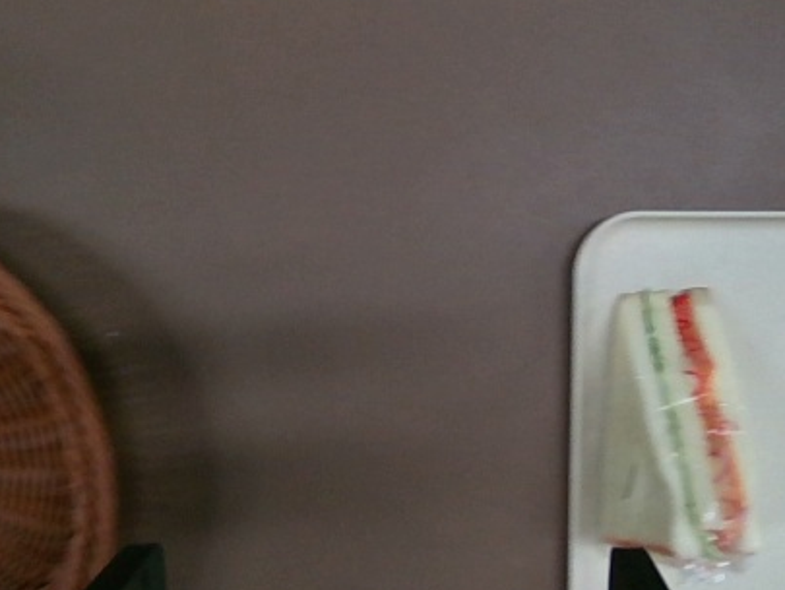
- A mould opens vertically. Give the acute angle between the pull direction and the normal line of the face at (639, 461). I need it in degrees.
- 85 deg
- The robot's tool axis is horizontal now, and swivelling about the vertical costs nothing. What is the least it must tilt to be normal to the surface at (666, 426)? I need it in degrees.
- 44 deg
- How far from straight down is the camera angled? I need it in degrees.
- 6 deg
